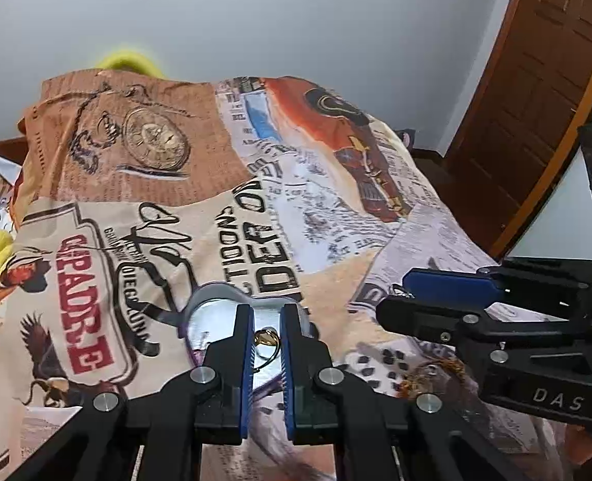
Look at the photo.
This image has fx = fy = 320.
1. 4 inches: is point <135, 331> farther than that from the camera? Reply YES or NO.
YES
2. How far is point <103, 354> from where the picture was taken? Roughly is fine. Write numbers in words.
Eight inches
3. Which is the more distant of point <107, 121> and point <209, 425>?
Point <107, 121>
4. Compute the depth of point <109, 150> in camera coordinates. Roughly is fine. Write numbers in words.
Sixteen inches
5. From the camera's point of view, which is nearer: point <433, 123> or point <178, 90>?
Point <178, 90>
